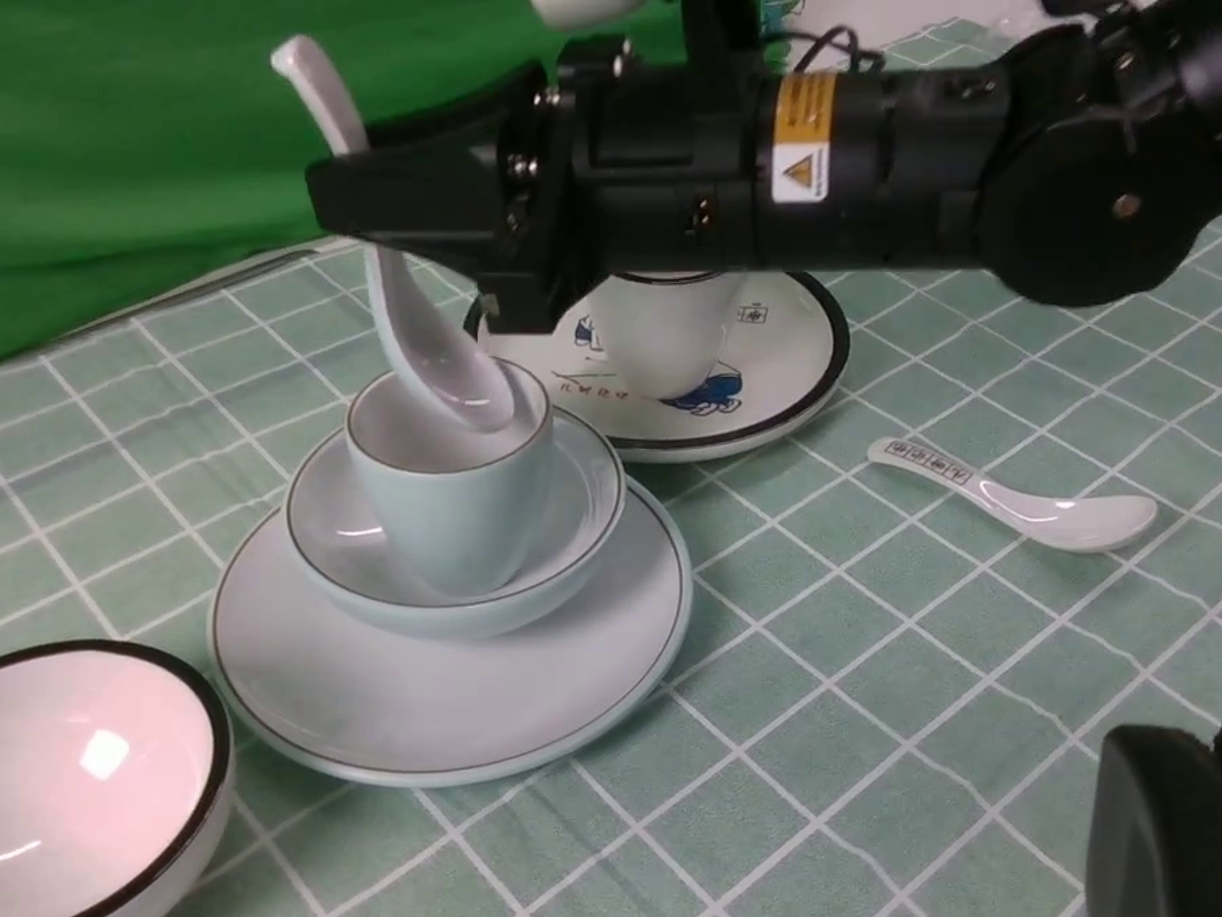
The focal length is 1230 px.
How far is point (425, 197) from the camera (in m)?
0.362
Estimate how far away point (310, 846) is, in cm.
40.9
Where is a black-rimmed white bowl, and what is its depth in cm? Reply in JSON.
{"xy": [42, 780], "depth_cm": 39.4}
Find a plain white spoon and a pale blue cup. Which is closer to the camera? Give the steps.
Plain white spoon: at (1094, 525), depth ≈ 51.7 cm
Pale blue cup: at (453, 480), depth ≈ 41.9 cm
Compare the depths: 41.9 < 51.7
Closer to the camera: pale blue cup
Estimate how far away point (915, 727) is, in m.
0.455
